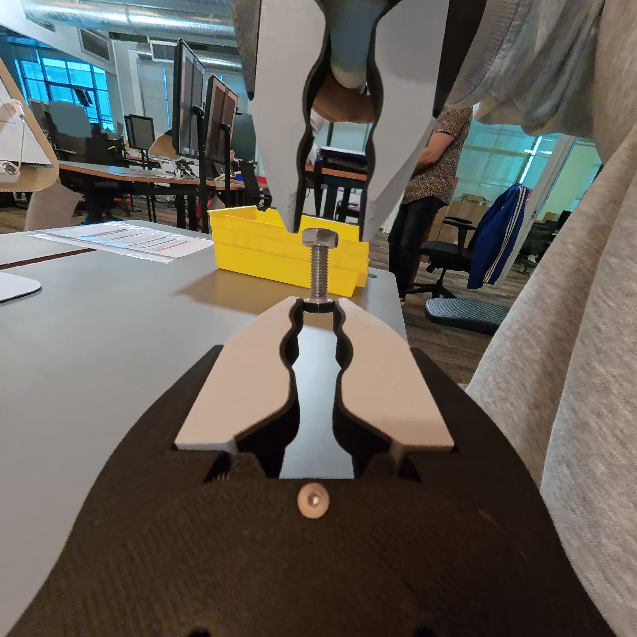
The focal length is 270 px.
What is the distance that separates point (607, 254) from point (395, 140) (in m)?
0.140

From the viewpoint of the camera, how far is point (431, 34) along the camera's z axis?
10.0 centimetres

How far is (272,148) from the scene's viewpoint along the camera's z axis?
4.61 inches

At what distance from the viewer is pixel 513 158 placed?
4642 mm

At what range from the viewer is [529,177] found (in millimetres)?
4071

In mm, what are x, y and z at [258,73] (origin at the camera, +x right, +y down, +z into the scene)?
(-24, -99, 108)

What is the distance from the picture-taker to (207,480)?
0.188 feet

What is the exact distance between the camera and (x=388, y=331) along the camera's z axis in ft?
0.334

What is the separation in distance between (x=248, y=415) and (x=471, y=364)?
1.974m

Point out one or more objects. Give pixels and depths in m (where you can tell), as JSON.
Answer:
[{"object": "person", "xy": [434, 172], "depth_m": 1.889}, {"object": "steel hex bolt", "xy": [319, 269], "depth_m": 0.133}, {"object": "yellow plastic bin", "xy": [275, 255], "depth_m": 0.474}, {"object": "grey sleeve", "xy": [569, 344]}, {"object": "nut", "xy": [318, 305], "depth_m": 0.134}, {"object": "sleeved paper sheet", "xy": [127, 241], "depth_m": 0.586}]

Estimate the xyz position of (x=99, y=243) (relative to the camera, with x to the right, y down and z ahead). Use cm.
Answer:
(-43.9, -15.0, 53.5)

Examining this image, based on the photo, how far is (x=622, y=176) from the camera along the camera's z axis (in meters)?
0.175

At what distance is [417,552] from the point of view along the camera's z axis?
4.4 centimetres

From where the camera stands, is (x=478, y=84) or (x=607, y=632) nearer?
(x=607, y=632)

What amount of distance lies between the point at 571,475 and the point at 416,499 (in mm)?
145

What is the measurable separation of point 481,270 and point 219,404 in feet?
7.640

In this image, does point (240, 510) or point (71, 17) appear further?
point (71, 17)
